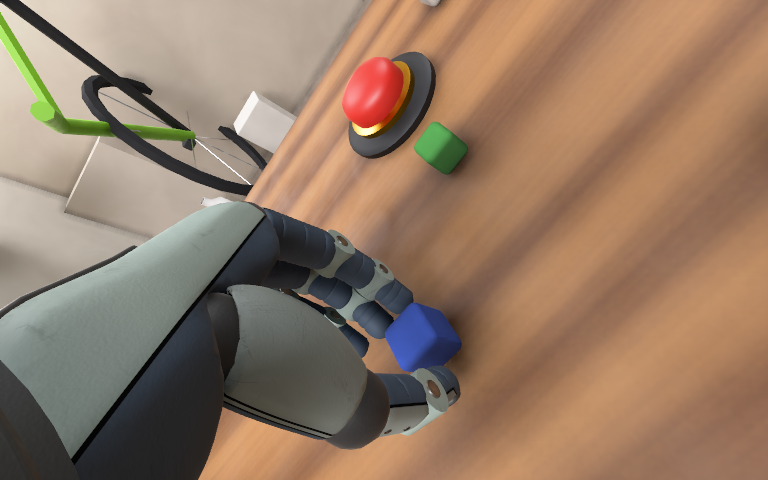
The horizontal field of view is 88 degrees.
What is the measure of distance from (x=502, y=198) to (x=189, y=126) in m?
2.198

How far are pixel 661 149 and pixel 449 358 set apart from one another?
101mm

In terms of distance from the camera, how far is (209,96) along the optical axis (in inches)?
86.34

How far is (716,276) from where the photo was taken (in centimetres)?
10.7

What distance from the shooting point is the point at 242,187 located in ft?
5.861

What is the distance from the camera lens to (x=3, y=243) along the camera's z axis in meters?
1.726

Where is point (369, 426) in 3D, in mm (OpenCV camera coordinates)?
(-3, 42, 91)

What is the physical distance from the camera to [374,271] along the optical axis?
155 mm

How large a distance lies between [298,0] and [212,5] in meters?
0.428

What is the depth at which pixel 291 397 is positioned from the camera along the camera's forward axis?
0.259 ft

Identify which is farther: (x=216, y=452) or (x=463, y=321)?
(x=216, y=452)

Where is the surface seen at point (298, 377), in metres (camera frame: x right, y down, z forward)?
(-0.017, 0.027, 0.079)

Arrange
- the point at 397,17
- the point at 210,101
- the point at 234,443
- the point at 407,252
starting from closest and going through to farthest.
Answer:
the point at 407,252 → the point at 234,443 → the point at 397,17 → the point at 210,101

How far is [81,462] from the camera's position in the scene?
48mm

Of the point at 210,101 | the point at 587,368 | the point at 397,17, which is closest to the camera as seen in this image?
the point at 587,368

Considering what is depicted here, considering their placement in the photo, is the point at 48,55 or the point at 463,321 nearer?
the point at 463,321

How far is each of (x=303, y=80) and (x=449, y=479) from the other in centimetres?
247.7

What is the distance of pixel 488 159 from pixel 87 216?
8.418 ft

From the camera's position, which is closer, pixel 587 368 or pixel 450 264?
pixel 587 368

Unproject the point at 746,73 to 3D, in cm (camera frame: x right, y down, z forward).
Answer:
(10.6, -4.9, 11.7)

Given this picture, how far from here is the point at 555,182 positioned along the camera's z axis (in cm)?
14.9

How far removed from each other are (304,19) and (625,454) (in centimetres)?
245.4

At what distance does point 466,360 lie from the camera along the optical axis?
0.499 ft
